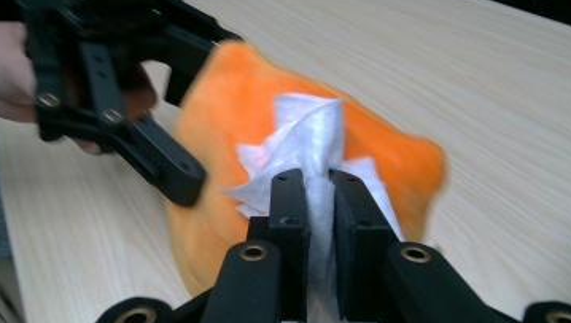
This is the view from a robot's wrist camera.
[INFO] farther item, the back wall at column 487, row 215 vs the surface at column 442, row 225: no back wall in this image
[INFO] farther from camera (the white wipe at column 309, row 143 vs the surface at column 105, row 21): the surface at column 105, row 21
